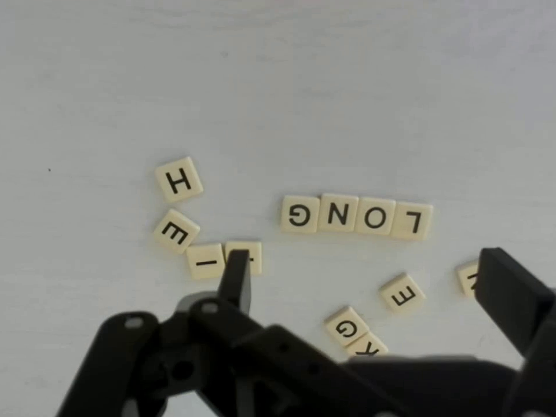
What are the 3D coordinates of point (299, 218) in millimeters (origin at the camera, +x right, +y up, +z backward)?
(11, -5, -216)

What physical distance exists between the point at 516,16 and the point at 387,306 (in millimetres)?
153

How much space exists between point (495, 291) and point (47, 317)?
228 millimetres

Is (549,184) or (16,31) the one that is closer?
(16,31)

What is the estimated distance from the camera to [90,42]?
0.188 metres

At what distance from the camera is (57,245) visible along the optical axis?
0.736ft

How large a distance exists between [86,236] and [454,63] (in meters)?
0.198

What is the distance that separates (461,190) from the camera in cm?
21.1

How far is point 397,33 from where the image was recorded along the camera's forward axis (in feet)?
0.609

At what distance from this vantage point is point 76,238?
223 millimetres

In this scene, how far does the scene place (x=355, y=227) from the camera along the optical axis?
0.218 meters

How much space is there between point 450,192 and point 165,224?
0.144m

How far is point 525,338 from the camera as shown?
0.422ft

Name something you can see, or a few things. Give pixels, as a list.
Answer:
- tile (256, 258)

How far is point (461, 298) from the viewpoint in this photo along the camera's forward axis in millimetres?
233

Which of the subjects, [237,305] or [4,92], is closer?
[237,305]

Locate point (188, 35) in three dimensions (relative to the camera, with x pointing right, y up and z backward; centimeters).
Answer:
(-3.9, 7.6, -18.6)
